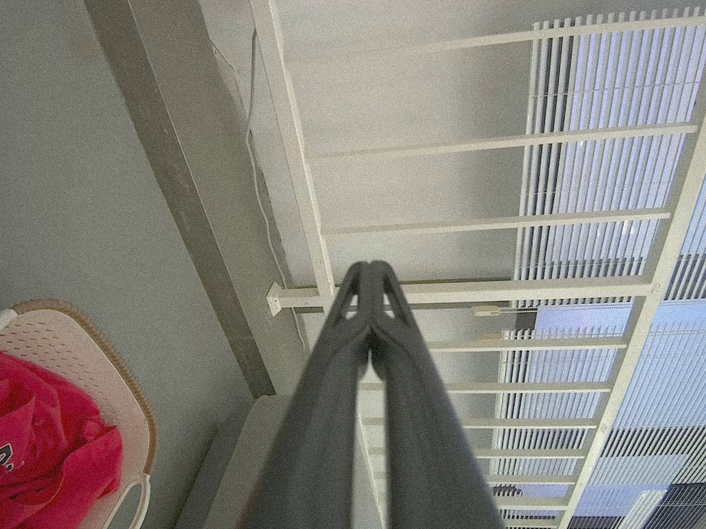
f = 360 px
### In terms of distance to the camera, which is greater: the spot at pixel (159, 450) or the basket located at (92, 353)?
spot at pixel (159, 450)

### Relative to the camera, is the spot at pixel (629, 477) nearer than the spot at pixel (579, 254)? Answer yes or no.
no

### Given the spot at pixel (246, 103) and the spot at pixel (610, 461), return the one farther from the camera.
spot at pixel (610, 461)

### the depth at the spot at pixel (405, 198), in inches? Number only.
41.6

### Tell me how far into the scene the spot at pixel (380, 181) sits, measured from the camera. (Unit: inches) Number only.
40.9

